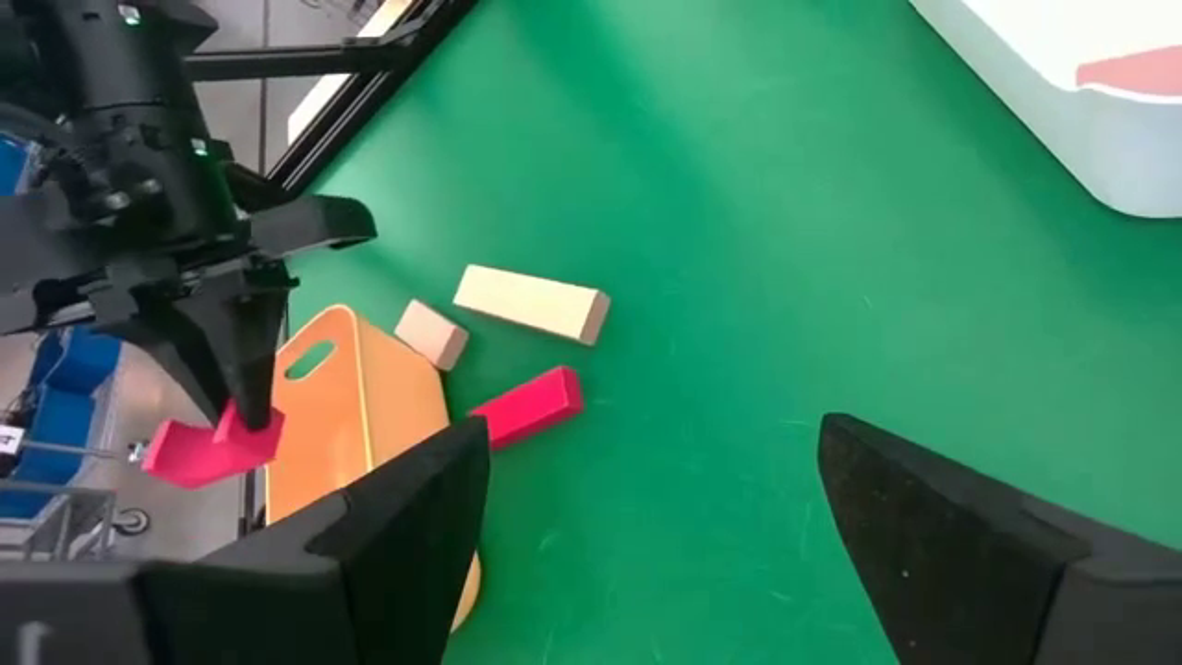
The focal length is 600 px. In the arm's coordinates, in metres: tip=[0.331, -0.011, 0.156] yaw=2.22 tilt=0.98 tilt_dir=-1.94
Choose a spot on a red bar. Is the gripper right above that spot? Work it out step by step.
Red bar: at (527, 407)
Spot straight below the gripper: (882, 526)
Error right in the image ~ -0.166 m
Error up in the image ~ 0.074 m
Image right, in the arm's axes = (cos(yaw), sin(yaw)) = (cos(2.22), sin(2.22)) = (-0.605, 0.797)
Image up, in the arm's axes = (-sin(yaw), cos(yaw)) = (-0.797, -0.605)
Move = error right * image right + error up * image up = -0.166 * (-0.605, 0.797) + 0.074 * (-0.797, -0.605) = (0.041, -0.177) m
Goal = tip + move = (0.331, -0.011) + (0.041, -0.177) = (0.372, -0.188) m
Distance to move = sqrt(0.041**2 + (-0.177)**2) = 0.182 m
Lined up (within 0.02 m)? 0.182 >= 0.02, so no
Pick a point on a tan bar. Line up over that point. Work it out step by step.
Tan bar: at (532, 302)
Spot straight below the gripper: (882, 526)
Error right in the image ~ -0.164 m
Error up in the image ~ 0.138 m
Image right, in the arm's axes = (cos(yaw), sin(yaw)) = (cos(2.22), sin(2.22)) = (-0.605, 0.797)
Image up, in the arm's axes = (-sin(yaw), cos(yaw)) = (-0.797, -0.605)
Move = error right * image right + error up * image up = -0.164 * (-0.605, 0.797) + 0.138 * (-0.797, -0.605) = (-0.011, -0.214) m
Goal = tip + move = (0.331, -0.011) + (-0.011, -0.214) = (0.320, -0.225) m
Distance to move = sqrt((-0.011)**2 + (-0.214)**2) = 0.214 m
Lined up to begin with (within 0.02 m)? 0.214 >= 0.02, so no
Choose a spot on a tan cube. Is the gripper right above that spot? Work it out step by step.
Tan cube: at (431, 333)
Spot straight below the gripper: (882, 526)
Error right in the image ~ -0.254 m
Error up in the image ~ 0.141 m
Image right, in the arm's axes = (cos(yaw), sin(yaw)) = (cos(2.22), sin(2.22)) = (-0.605, 0.797)
Image up, in the arm's axes = (-sin(yaw), cos(yaw)) = (-0.797, -0.605)
Move = error right * image right + error up * image up = -0.254 * (-0.605, 0.797) + 0.141 * (-0.797, -0.605) = (0.041, -0.288) m
Goal = tip + move = (0.331, -0.011) + (0.041, -0.288) = (0.372, -0.299) m
Distance to move = sqrt(0.041**2 + (-0.288)**2) = 0.291 m
Lined up (within 0.02 m)? 0.291 >= 0.02, so no
